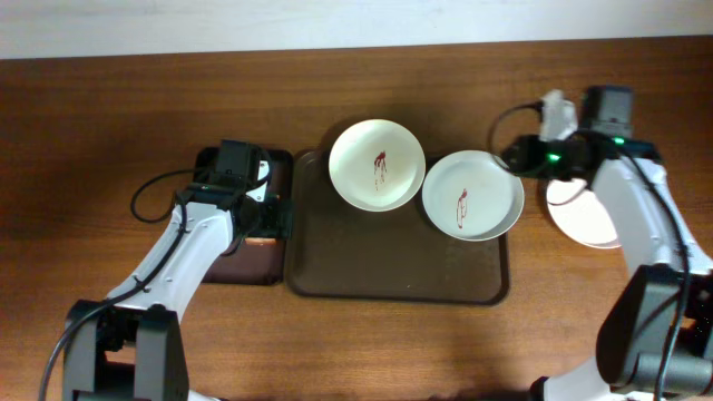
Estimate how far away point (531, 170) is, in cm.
77.3
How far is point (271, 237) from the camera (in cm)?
80.0
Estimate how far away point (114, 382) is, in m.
0.45
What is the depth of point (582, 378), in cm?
59.3
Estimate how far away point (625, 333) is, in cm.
46.8
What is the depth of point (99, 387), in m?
0.45
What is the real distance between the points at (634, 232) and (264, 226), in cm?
51.3
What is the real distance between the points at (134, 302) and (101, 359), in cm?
7.6
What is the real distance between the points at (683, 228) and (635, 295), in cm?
10.5
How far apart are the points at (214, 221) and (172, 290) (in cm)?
11.7
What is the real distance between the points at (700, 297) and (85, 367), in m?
0.56
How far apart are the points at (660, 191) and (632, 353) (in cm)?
19.4
